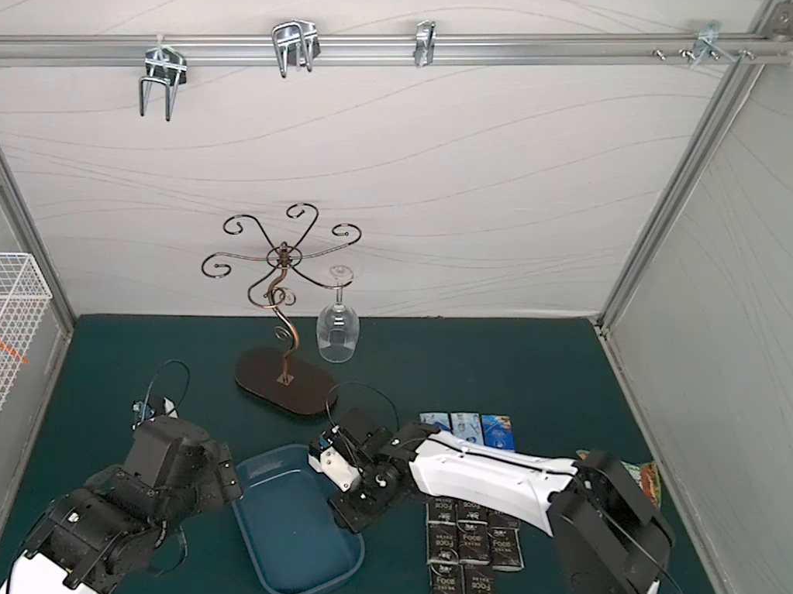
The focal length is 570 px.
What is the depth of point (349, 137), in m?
0.94
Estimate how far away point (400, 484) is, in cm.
67.2
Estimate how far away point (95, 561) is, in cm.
45.5
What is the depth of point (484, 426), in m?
1.03
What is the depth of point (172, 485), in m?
0.54
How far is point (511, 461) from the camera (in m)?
0.58
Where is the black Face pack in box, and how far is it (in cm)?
(446, 586), 85.3 cm
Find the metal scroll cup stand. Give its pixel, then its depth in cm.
(269, 377), 110.6 cm
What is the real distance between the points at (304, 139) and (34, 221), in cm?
52.7
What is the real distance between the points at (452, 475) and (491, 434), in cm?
44.9
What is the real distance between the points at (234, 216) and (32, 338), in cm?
36.4
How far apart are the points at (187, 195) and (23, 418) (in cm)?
53.6
